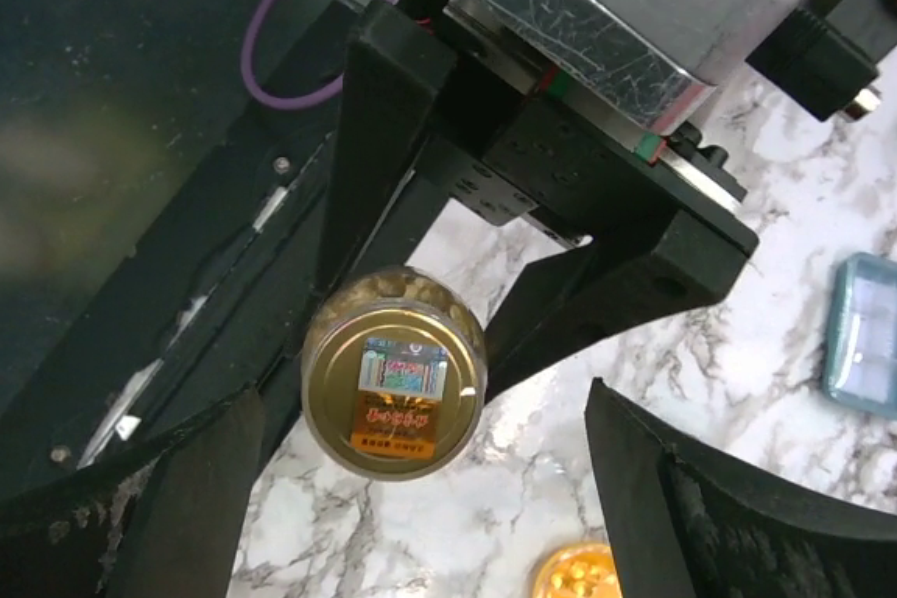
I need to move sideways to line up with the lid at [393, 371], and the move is 0.5 centimetres left.
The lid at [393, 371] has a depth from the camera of 13.1 centimetres.
